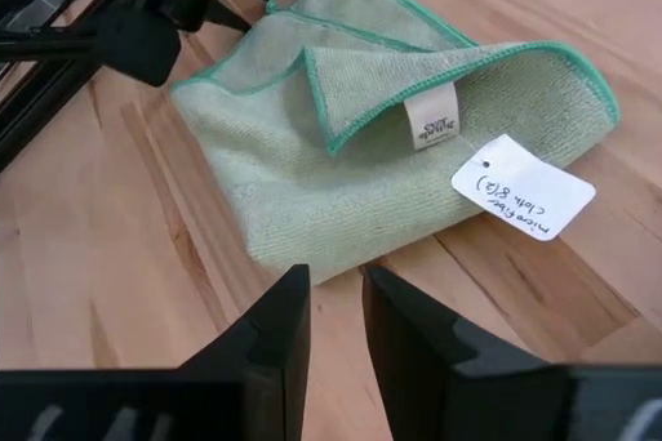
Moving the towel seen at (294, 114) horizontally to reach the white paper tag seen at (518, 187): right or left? right
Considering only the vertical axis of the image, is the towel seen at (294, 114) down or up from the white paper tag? up
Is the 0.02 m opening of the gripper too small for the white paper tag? yes
